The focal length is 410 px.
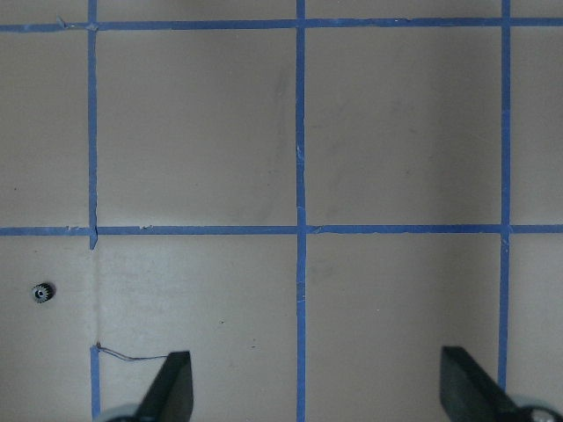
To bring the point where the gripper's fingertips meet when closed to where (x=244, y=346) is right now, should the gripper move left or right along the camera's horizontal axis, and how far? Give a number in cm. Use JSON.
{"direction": "left", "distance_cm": 5.7}

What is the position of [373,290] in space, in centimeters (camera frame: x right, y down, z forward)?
(10.6, 9.4, 48.2)

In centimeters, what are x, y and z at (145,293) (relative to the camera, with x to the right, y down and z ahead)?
(-16.4, 9.8, 48.6)

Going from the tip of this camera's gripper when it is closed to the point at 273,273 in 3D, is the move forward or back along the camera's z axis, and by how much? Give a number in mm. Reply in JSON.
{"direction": "forward", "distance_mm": 323}

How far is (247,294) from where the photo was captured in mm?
485

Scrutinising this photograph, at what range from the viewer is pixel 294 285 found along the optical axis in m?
0.483

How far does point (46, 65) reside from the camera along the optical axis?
0.477 metres

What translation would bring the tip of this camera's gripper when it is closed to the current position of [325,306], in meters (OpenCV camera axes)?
(0.037, 0.055, 0.324)

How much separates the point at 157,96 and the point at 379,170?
0.898 feet

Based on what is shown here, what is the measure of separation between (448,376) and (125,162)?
17.09 inches

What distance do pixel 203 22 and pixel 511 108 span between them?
0.370 meters

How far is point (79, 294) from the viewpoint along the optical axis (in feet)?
1.599

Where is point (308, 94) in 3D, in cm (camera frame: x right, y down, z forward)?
(2.9, -13.5, 47.5)

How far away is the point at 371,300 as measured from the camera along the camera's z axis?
1.584 ft

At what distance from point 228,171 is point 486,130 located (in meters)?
0.304

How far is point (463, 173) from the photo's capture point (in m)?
0.476

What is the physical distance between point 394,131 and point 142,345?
391 millimetres

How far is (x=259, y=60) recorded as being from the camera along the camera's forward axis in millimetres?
474

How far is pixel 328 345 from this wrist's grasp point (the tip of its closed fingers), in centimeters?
34.3

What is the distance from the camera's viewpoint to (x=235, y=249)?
1.584 feet

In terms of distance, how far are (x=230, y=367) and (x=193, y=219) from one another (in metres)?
0.183

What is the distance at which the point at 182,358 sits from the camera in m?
0.138
